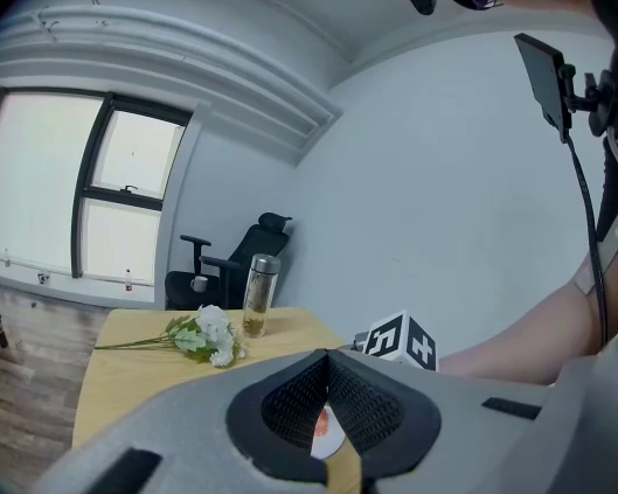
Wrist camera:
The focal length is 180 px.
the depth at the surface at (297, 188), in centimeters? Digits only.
162.1
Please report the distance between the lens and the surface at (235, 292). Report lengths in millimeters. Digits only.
1356
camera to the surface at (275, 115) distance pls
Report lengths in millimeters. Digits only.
1489
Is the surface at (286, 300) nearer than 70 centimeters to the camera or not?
no
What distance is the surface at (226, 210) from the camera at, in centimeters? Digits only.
151.4
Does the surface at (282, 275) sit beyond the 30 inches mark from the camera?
yes
